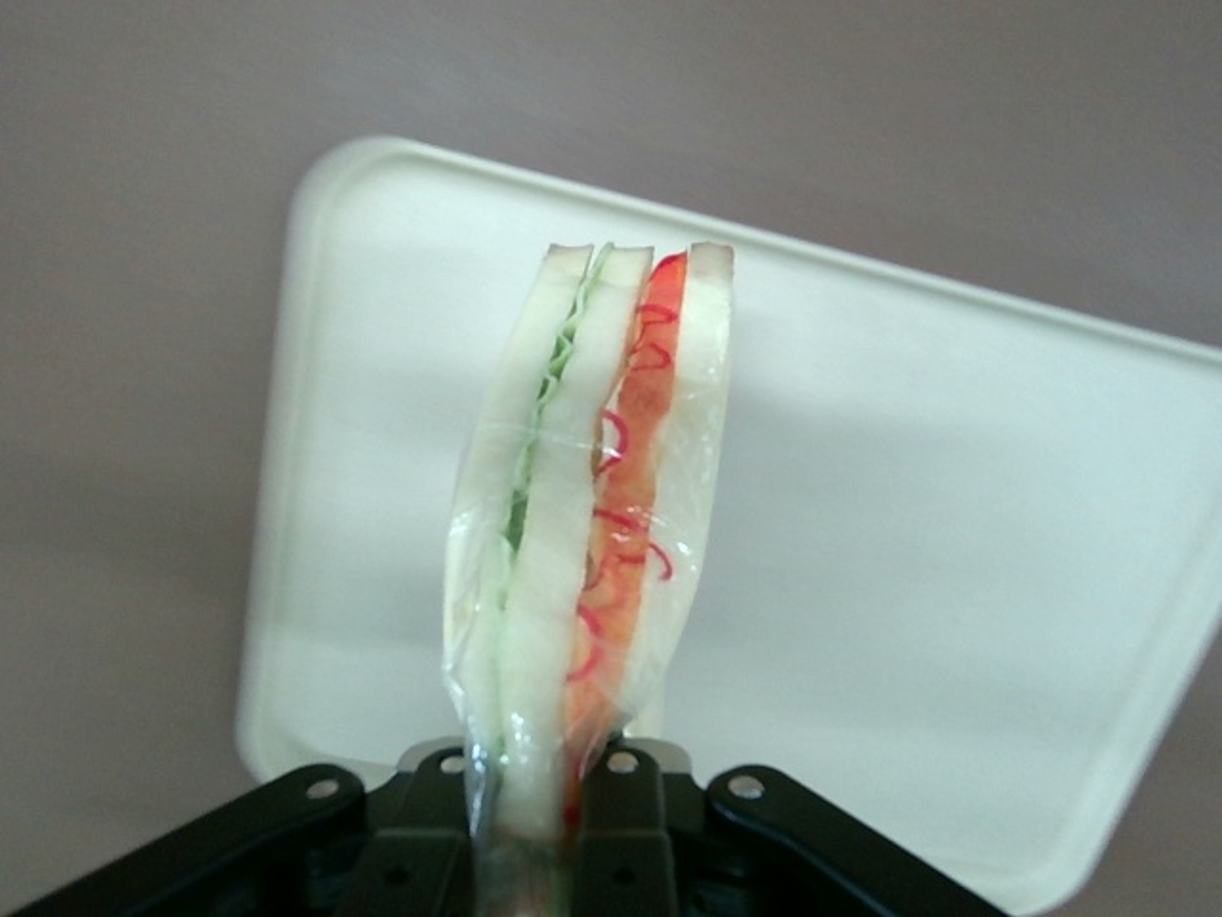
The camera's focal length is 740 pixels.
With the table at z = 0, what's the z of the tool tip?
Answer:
around 13.2 centimetres
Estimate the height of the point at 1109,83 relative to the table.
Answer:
around 0.0 centimetres
